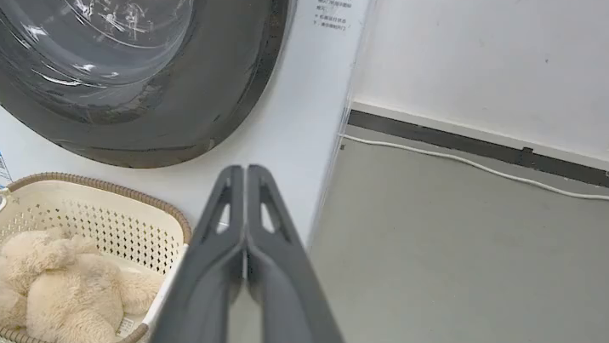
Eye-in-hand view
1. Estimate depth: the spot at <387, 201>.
roughly 35.3 inches
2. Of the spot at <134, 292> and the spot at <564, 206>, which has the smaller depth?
the spot at <134, 292>
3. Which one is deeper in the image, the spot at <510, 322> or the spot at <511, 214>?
the spot at <511, 214>
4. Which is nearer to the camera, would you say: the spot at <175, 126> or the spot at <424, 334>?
the spot at <175, 126>
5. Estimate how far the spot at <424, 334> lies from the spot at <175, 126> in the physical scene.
roughly 19.7 inches
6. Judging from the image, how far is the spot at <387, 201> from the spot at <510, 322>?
roughly 11.6 inches
